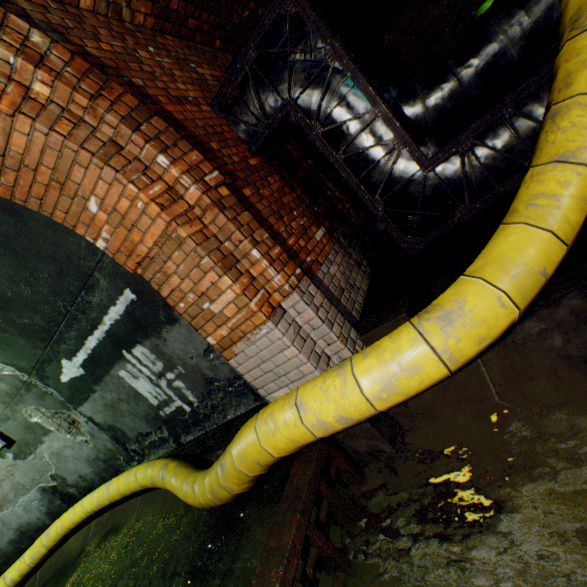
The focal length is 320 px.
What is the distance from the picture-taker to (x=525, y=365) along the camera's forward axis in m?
2.19

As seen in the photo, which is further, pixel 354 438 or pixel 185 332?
pixel 185 332

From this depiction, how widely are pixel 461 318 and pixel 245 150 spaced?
2.87 m

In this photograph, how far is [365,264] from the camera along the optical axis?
4306 mm

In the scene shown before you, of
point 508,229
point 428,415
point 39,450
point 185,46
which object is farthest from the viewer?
point 39,450

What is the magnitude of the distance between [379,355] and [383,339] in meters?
0.14

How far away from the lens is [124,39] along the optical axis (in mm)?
3012

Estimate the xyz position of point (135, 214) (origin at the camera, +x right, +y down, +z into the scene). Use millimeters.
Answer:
(-1135, -569, 2296)

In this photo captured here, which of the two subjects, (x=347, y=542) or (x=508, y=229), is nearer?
(x=508, y=229)

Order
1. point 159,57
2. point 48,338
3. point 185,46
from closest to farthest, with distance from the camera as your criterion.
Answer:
point 159,57 < point 185,46 < point 48,338

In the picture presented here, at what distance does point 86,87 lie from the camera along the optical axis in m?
2.12

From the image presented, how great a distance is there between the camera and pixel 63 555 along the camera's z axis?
21.8ft

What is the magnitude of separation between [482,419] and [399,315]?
936 millimetres

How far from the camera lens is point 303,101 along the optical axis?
10.7ft

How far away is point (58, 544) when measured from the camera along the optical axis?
6.83 m

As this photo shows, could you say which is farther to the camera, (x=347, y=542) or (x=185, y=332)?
(x=185, y=332)

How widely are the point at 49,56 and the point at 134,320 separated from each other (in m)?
2.75

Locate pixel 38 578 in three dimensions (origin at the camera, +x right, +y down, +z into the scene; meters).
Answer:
(-5.28, 5.89, 6.62)

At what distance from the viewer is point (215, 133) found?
3.29 m

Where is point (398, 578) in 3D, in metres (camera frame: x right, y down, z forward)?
(0.67, 1.81, 2.04)

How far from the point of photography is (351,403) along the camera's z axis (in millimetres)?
2078

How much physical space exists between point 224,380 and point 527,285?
3.34 meters

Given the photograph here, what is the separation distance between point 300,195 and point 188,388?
299cm
